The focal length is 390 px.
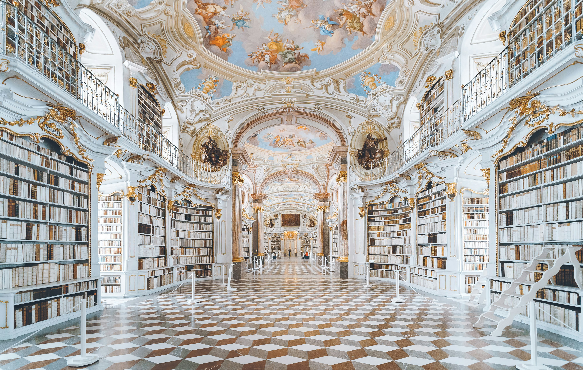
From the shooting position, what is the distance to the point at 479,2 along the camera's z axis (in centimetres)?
880

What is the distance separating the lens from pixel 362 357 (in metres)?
4.58

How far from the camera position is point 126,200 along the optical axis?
998 centimetres

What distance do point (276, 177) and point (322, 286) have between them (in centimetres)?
1548

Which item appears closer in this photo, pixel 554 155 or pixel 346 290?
pixel 554 155

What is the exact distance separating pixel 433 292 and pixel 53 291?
8672 mm

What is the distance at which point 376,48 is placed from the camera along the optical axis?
1244cm

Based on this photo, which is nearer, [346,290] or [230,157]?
[346,290]

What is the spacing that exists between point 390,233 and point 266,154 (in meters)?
12.3

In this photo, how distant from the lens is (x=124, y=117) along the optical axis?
32.8 feet

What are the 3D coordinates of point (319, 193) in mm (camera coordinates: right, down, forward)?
(1947, 580, 27266)

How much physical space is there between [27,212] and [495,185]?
8311 millimetres

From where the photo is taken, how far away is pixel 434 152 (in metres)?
9.58

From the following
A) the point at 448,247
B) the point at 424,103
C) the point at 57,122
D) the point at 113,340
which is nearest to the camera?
the point at 113,340

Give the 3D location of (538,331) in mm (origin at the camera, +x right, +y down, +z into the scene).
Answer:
(3675, 2174, 5750)

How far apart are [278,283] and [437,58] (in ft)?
28.7

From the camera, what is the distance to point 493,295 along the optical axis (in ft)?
24.2

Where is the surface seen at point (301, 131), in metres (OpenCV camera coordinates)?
(0.57, -2.95, 21.48)

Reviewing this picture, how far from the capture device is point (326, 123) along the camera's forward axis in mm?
16438

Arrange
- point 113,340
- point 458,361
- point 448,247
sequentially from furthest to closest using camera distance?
point 448,247
point 113,340
point 458,361

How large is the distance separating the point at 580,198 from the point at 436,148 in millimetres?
4107

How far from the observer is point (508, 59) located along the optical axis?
7.09 meters

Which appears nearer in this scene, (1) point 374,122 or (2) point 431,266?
(2) point 431,266
